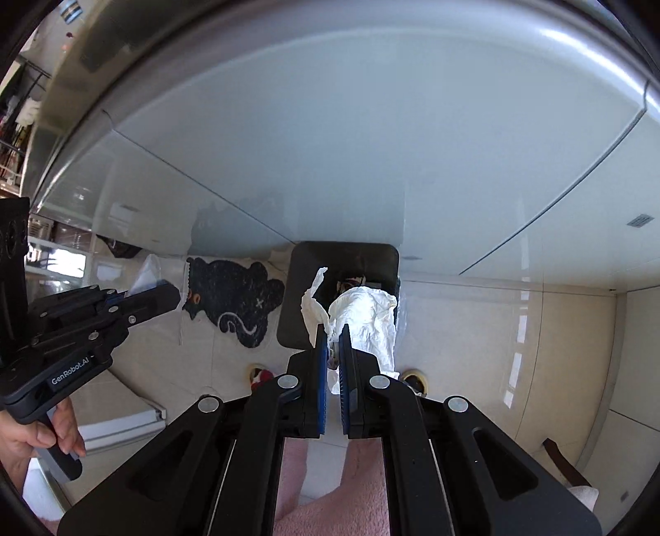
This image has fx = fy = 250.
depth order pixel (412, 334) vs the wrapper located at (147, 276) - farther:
Pixel (412, 334).
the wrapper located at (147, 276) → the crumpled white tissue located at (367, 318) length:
14.6 centimetres.
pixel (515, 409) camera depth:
57.8 centimetres.
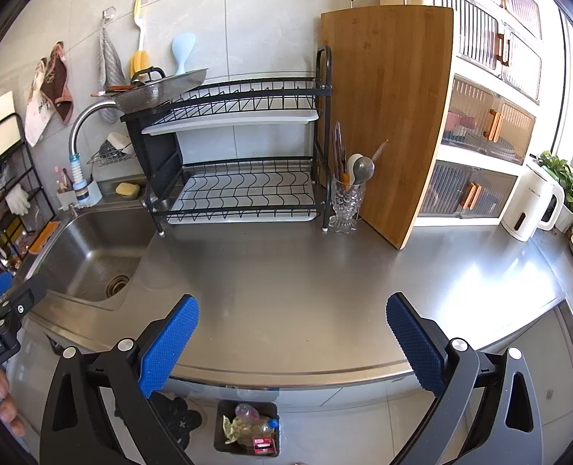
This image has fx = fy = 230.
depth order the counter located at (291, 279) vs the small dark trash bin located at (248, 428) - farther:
The small dark trash bin.
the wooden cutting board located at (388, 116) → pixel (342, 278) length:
32.4 centimetres.
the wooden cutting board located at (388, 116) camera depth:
36.9 centimetres.
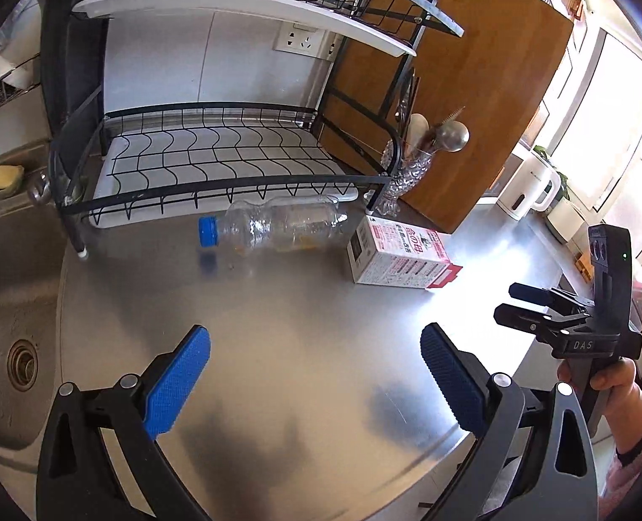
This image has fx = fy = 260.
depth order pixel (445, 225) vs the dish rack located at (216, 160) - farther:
Pixel (445, 225).
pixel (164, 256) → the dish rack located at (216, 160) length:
15.1 centimetres.
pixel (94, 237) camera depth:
21.6 centimetres.
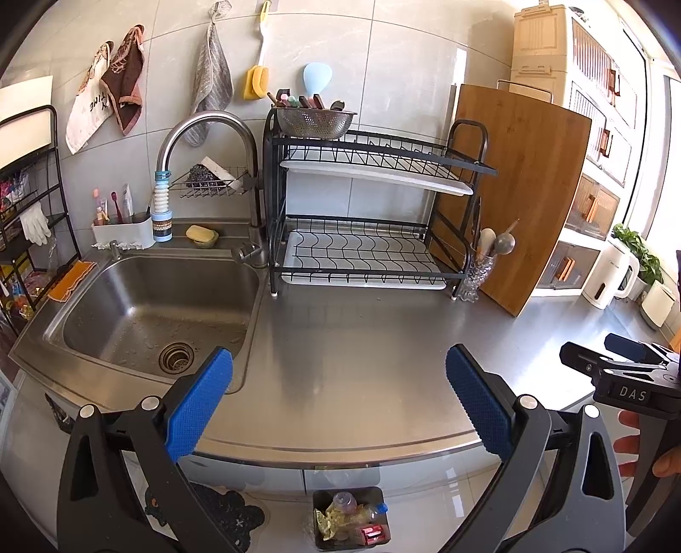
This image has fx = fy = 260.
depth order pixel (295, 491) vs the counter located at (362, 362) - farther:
Pixel (295, 491).
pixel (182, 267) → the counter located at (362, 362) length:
55.9 centimetres.
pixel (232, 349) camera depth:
66.2 centimetres.
